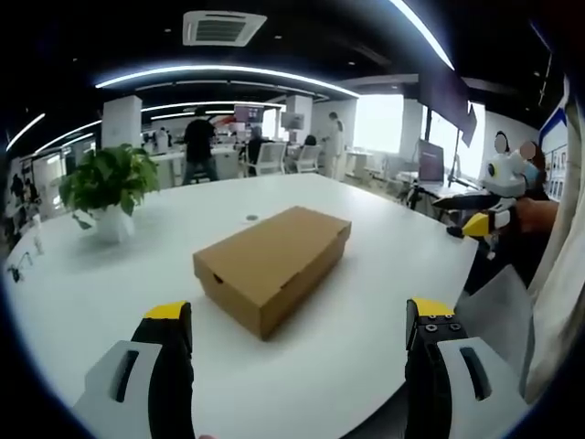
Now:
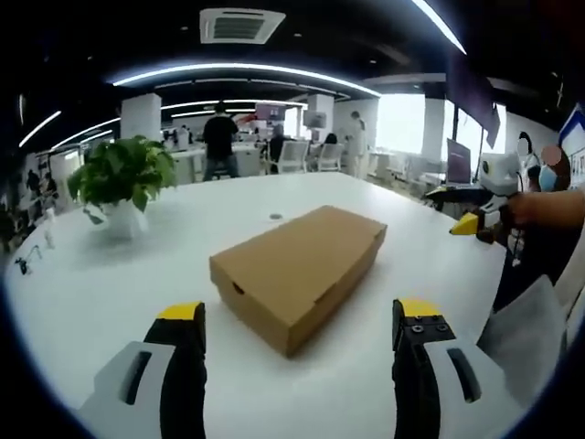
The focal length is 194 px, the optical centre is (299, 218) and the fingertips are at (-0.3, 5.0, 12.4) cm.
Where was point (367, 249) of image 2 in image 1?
[330, 243]
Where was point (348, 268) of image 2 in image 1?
[311, 260]
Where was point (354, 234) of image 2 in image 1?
[319, 231]
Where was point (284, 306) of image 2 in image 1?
[255, 291]
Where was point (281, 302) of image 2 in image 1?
[254, 287]
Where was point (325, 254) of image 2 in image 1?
[292, 248]
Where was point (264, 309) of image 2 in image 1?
[240, 294]
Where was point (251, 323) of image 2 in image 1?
[231, 311]
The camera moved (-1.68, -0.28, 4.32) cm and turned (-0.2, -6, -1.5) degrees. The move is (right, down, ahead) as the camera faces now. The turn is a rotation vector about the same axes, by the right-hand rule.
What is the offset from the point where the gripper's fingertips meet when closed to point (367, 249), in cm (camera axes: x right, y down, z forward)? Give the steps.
Same point in image 1: (330, 243)
Lens distortion: too large to triangulate
Estimated depth ≈ 29.4 cm
Right of the camera ≈ 11.0 cm
Down from the camera ≈ 5.0 cm
Offset = (right, down, depth) - fingertips = (11.0, 5.0, 29.4) - (-0.3, 5.0, 12.4) = (11.3, 0.0, 17.0) cm
Is that point where the fingertips would close? no
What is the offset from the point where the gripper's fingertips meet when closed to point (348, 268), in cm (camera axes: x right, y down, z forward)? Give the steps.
Same point in image 1: (311, 260)
Lens distortion: too large to triangulate
Estimated depth ≈ 24.7 cm
Right of the camera ≈ 6.6 cm
Down from the camera ≈ 6.7 cm
Offset = (right, down, depth) - fingertips = (6.6, 6.7, 24.7) - (-0.3, 5.0, 12.4) = (6.9, 1.7, 12.3) cm
Is that point where the fingertips would close? no
